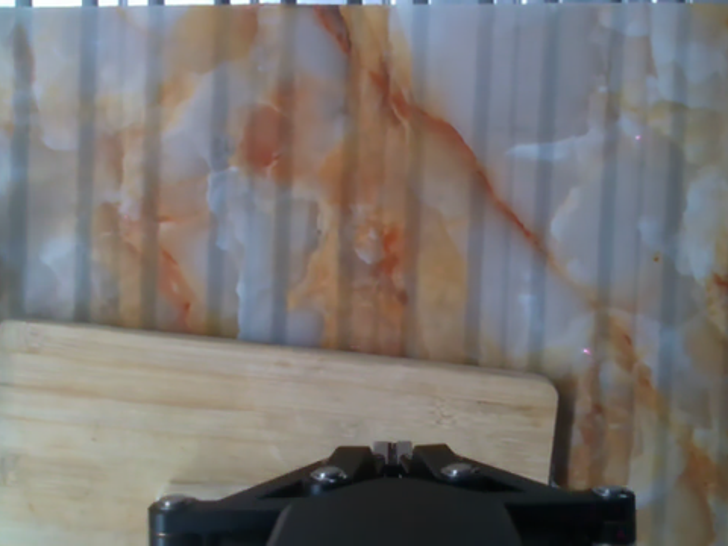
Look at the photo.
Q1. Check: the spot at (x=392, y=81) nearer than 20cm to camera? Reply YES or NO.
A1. NO

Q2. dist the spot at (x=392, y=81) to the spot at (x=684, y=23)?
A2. 18.2cm

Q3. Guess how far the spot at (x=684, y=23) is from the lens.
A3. 40.7cm

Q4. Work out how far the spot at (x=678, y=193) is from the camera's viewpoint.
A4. 41.2cm

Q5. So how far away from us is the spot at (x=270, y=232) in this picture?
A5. 42.5cm

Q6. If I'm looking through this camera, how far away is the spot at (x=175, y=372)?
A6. 41.4cm

